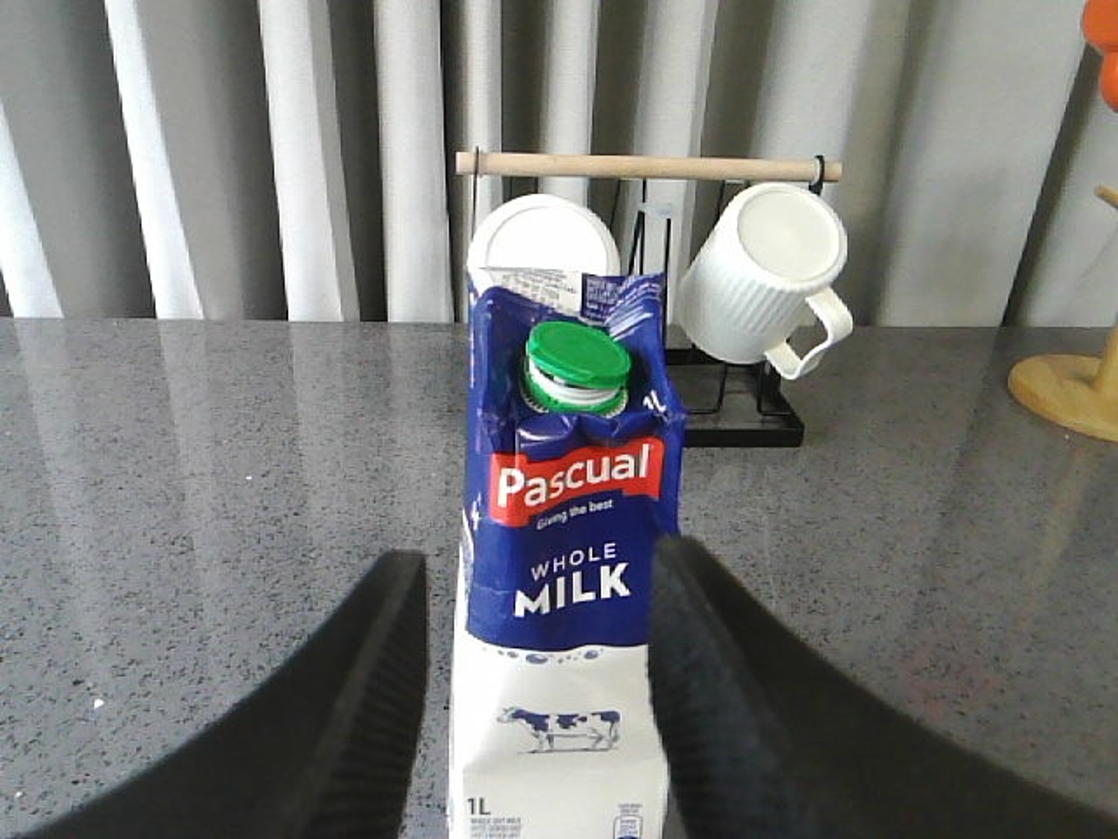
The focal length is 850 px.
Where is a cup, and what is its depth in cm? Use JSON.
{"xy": [771, 257], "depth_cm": 49.1}
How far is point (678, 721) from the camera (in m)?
0.100
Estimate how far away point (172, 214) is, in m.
0.660
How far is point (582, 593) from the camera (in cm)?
24.6
